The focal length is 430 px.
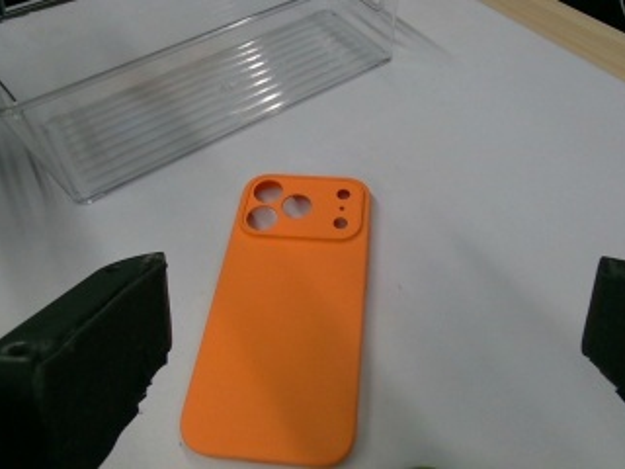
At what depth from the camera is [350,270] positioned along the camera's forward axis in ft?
0.708

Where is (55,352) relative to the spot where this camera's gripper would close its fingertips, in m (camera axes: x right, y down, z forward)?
(-0.045, 0.007, -0.061)

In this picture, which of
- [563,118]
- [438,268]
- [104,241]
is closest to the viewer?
[438,268]

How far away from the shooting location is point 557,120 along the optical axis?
28.2 centimetres

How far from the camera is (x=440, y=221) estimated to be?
243 millimetres

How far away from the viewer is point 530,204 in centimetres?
24.5

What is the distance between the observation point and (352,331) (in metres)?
0.198

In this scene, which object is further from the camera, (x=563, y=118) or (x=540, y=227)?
(x=563, y=118)

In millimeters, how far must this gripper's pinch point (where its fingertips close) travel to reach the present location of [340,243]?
113

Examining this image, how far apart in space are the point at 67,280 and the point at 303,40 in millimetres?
254

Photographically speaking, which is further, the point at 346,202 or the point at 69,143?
the point at 69,143

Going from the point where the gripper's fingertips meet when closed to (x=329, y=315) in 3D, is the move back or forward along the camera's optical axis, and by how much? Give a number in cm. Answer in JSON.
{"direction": "forward", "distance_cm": 9.2}

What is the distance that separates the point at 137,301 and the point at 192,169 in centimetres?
22.6

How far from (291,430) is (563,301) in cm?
14.8

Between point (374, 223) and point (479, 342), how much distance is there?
86 millimetres

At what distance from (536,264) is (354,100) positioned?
0.550ft

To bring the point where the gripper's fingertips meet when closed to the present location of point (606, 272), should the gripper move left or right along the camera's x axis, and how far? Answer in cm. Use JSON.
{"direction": "right", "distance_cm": 4.3}

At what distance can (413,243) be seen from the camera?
0.236 m

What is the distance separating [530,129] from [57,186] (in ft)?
1.034

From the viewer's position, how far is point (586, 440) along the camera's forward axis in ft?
0.570

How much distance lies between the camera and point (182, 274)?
0.237m

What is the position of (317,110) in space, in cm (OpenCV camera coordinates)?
(0.4, -8.9, 30.5)

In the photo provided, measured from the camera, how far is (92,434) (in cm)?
5.7

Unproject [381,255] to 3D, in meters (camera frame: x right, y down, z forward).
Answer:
(0.039, 0.011, 0.234)

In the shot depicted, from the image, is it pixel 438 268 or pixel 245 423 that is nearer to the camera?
pixel 245 423

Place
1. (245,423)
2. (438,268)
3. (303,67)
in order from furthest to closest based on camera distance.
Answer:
(303,67) → (438,268) → (245,423)

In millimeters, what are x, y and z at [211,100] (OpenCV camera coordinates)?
(-74, -100, 319)
